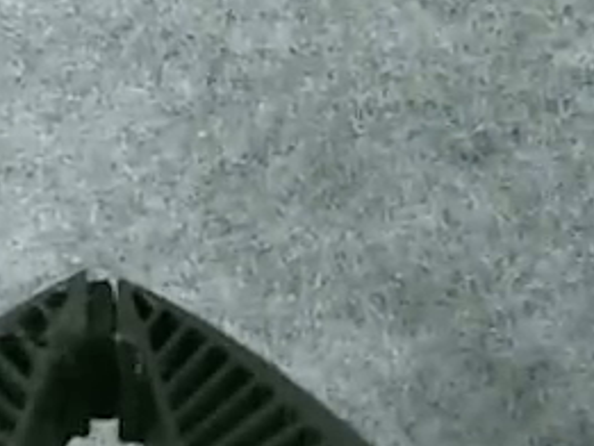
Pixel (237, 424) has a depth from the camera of 10.8 cm.
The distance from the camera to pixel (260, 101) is 19.1 cm.
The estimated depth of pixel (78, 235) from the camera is 18.5 cm.
